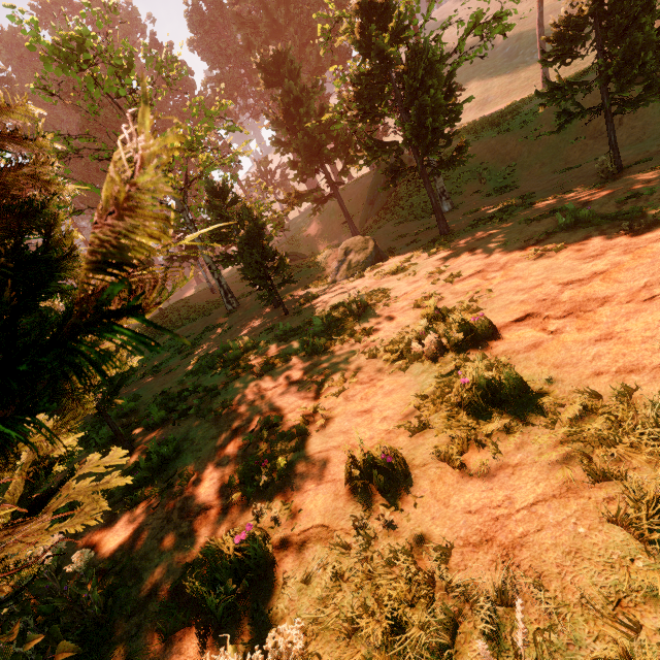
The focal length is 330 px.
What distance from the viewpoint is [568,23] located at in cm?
934

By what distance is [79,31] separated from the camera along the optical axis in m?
11.7

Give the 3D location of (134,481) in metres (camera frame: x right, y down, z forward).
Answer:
(-3.26, 2.52, 5.50)

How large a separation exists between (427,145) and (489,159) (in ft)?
36.0

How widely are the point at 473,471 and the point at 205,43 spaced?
5616cm

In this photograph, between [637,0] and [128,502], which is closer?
[128,502]

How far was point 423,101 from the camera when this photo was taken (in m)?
10.6

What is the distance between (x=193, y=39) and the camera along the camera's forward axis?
151 ft

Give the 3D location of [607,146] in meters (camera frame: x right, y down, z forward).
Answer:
(12.47, -8.22, 14.81)

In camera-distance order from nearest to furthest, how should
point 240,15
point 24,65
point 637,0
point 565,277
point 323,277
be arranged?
point 565,277 < point 637,0 < point 323,277 < point 240,15 < point 24,65

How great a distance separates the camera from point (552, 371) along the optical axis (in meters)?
3.72

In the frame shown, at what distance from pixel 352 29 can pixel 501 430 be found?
58.0 feet

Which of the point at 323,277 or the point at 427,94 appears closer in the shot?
the point at 427,94

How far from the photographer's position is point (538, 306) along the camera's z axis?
16.8ft

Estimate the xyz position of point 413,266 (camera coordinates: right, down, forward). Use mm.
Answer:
(2793, -2134, 11102)

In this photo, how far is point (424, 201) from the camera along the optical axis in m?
21.4

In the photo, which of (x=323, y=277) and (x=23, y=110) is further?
(x=323, y=277)

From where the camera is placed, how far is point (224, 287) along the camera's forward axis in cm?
1922

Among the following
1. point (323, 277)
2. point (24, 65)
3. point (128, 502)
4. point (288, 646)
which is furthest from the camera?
point (24, 65)

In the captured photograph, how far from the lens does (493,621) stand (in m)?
2.00

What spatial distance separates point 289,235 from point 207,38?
31.9m

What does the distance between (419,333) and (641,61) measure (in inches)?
378

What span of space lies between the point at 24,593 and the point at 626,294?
7.80m
